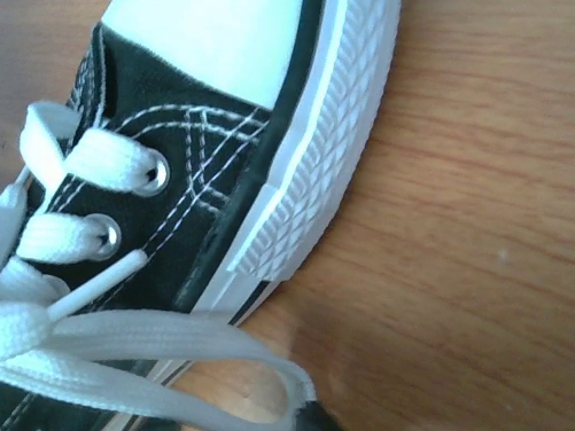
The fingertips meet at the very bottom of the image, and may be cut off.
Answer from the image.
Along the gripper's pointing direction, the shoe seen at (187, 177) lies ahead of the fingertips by 1.8 centimeters.
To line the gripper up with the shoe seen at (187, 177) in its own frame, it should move 1.0 centimeters to the left and 4.9 centimeters up.
